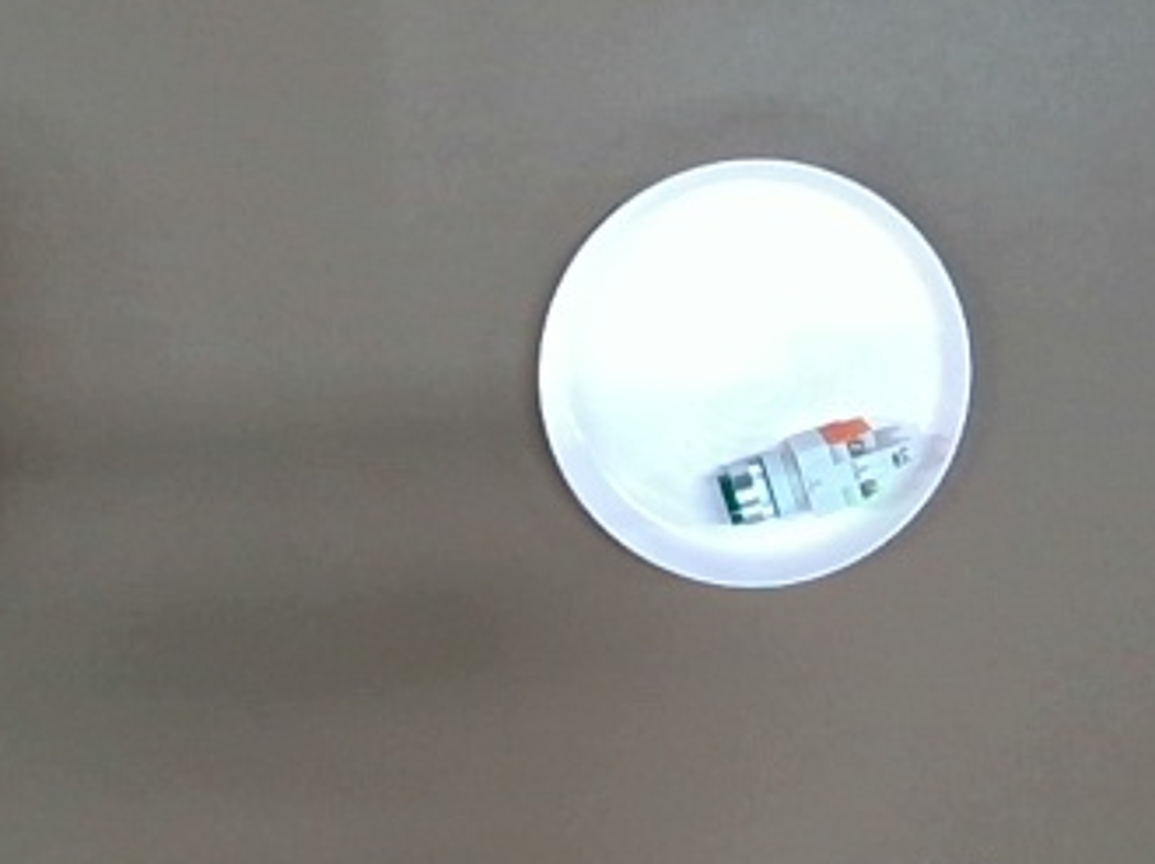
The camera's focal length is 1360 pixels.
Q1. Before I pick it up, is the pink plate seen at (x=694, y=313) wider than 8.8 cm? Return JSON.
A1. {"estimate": true}

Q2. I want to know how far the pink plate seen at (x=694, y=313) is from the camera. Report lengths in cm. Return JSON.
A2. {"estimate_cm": 59.2}

